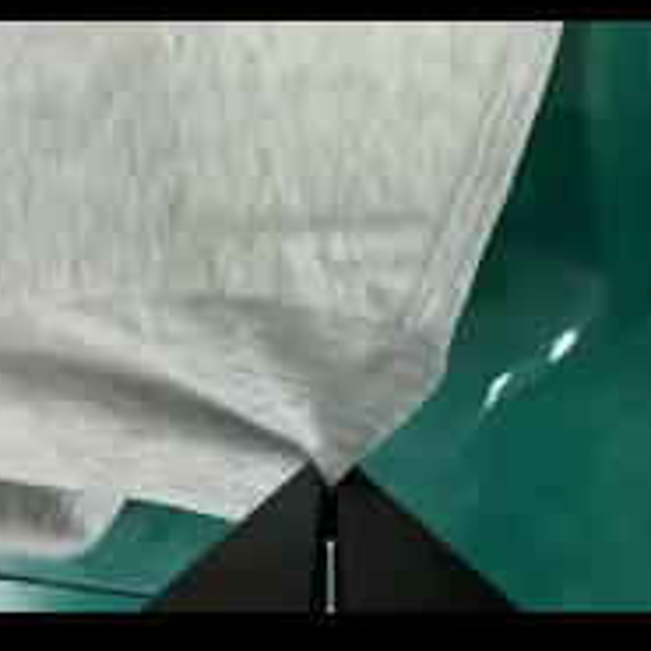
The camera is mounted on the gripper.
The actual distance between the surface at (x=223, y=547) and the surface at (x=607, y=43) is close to 153 mm.
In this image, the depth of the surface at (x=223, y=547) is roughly 121 mm.
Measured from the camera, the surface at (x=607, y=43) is 201 mm away.
